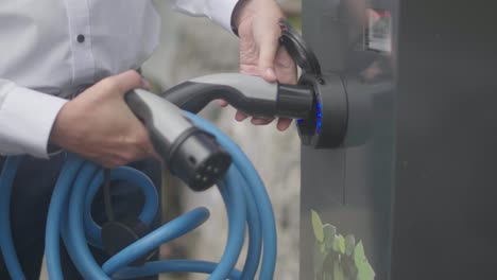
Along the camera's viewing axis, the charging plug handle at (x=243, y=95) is 1.5 m out.
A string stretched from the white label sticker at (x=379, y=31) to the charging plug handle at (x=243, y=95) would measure 0.2 m.
